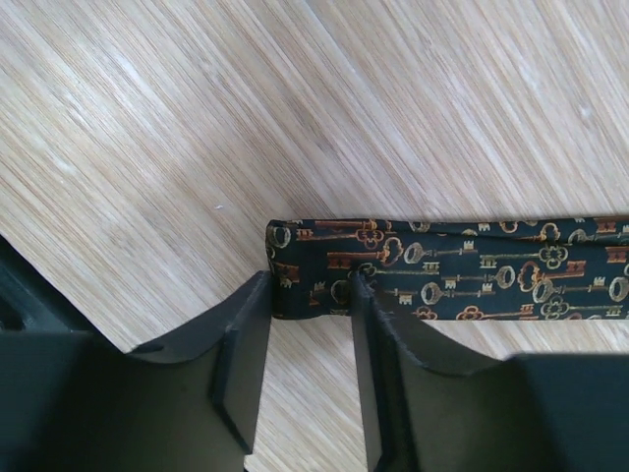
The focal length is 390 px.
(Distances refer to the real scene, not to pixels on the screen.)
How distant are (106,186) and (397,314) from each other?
11.1 cm

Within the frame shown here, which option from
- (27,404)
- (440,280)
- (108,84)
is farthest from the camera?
(440,280)

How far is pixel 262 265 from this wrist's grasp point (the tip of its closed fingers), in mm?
19

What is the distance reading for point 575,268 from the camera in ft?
0.523

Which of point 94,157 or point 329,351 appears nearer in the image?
point 94,157

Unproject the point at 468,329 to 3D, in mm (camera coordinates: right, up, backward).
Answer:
(66, -41, -166)

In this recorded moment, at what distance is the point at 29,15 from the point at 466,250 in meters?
0.175

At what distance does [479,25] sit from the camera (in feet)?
0.468

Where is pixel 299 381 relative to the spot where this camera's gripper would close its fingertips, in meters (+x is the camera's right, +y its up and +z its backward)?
(-0.004, -0.043, -0.012)

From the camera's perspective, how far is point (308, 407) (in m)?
0.164

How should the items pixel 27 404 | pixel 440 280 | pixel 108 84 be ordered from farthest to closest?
pixel 440 280
pixel 108 84
pixel 27 404

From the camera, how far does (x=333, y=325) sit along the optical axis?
15.9cm

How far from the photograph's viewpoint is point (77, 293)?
144 mm

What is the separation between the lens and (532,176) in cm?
15.6

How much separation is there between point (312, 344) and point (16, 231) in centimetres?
11.8

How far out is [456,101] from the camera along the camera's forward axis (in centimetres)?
14.7

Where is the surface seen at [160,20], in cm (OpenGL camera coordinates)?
(-5.3, 7.4, -13.0)

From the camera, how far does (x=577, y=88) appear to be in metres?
0.152

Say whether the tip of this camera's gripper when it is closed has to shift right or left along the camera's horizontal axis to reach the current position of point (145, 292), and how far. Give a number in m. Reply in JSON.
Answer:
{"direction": "left", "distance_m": 0.062}

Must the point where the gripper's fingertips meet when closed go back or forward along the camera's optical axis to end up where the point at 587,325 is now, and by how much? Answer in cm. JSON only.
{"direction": "forward", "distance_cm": 2.3}

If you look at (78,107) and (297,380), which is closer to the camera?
(78,107)

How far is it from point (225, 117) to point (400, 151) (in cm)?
6.7

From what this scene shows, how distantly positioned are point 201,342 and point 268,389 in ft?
0.306

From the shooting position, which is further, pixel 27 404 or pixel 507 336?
pixel 507 336

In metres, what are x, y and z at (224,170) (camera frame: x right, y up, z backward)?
(-0.034, 0.024, -0.142)

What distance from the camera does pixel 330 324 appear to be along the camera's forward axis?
6.23 inches

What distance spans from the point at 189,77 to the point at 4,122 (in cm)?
6.5
